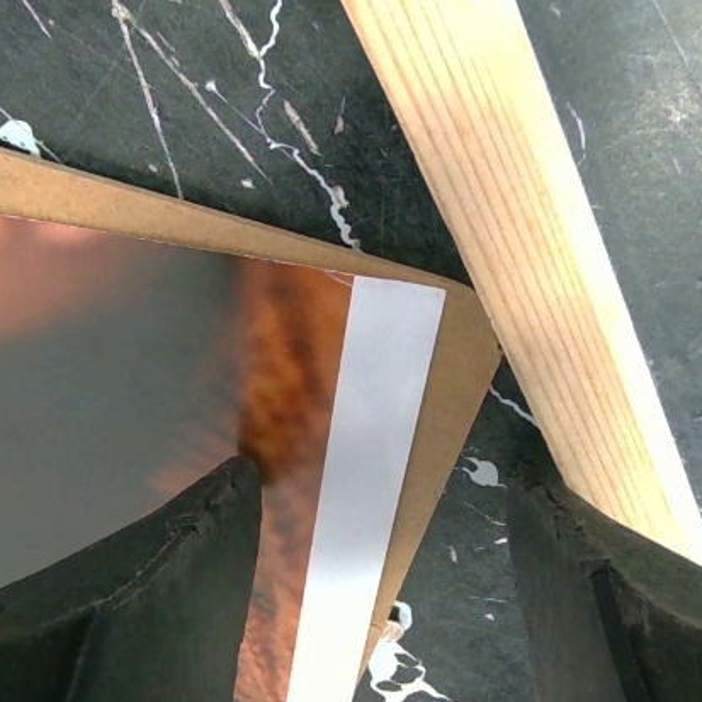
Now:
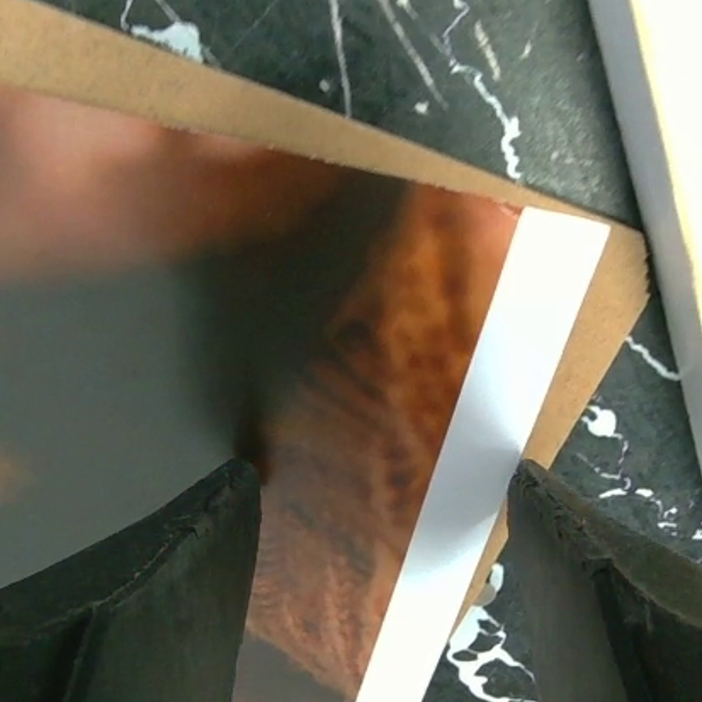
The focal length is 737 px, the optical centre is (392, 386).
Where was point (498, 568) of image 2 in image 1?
[404, 605]
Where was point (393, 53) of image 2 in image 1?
[211, 135]
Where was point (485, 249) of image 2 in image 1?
[324, 315]
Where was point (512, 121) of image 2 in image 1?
[337, 191]
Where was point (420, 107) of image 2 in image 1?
[246, 183]
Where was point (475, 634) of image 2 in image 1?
[394, 667]
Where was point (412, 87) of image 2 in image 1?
[234, 165]
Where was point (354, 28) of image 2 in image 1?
[170, 114]
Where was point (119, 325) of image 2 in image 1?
[4, 389]
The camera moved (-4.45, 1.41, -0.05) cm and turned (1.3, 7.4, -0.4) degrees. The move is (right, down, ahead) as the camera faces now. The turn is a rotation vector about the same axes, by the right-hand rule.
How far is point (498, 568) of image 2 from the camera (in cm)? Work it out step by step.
In image 1: (404, 605)
Lens distortion: small
Without the rotation = (404, 605) rotated by (-1.3, -7.4, 0.4) degrees = (307, 625)
Parallax in x = 307 − 498 = -191 px
Pixels from centre = 307 − 392 = -85 px
Depth = (focal length × move right − pixels from centre × move ahead) ÷ parallax = (737 × (-4.45) − (-85) × (-0.05)) ÷ (-191) = (-3279.65 − 4.25) ÷ (-191) = -3283.9 ÷ (-191) = 17.2 cm
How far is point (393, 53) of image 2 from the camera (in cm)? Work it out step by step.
In image 1: (211, 135)
Lens distortion: small
Without the rotation = (211, 135) rotated by (-1.3, -7.4, 0.4) degrees = (110, 142)
Parallax in x = 110 − 393 = -283 px
Pixels from centre = 110 − 392 = -282 px
Depth = (focal length × move right − pixels from centre × move ahead) ÷ parallax = (737 × (-4.45) − (-282) × (-0.05)) ÷ (-283) = (-3279.65 − 14.1) ÷ (-283) = -3293.75 ÷ (-283) = 11.6 cm
